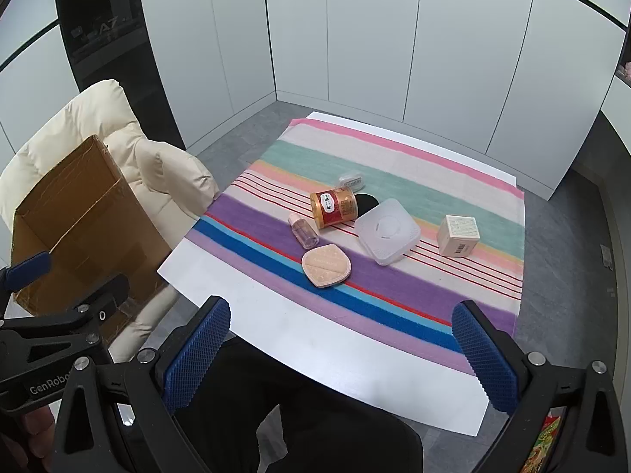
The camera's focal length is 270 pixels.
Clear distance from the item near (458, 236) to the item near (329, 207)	13.2 cm
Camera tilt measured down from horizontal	55 deg
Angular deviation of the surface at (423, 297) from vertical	89 deg
